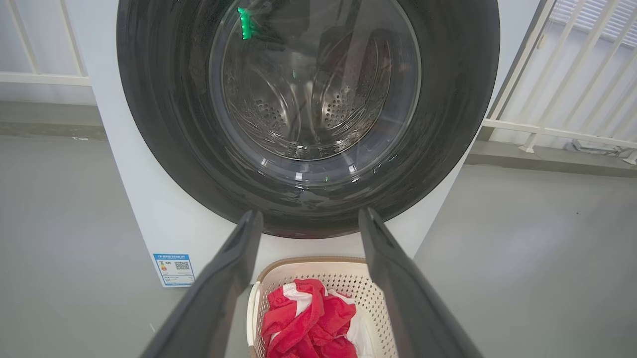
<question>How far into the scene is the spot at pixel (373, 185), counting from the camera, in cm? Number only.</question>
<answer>45.0</answer>
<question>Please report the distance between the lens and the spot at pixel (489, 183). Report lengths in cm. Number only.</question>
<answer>123.9</answer>
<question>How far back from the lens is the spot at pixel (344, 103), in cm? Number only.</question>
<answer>43.3</answer>
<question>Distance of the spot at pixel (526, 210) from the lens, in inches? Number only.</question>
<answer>41.8</answer>
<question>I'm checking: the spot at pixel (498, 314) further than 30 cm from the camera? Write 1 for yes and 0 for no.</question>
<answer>1</answer>
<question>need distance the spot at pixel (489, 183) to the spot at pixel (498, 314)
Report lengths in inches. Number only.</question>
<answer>31.5</answer>
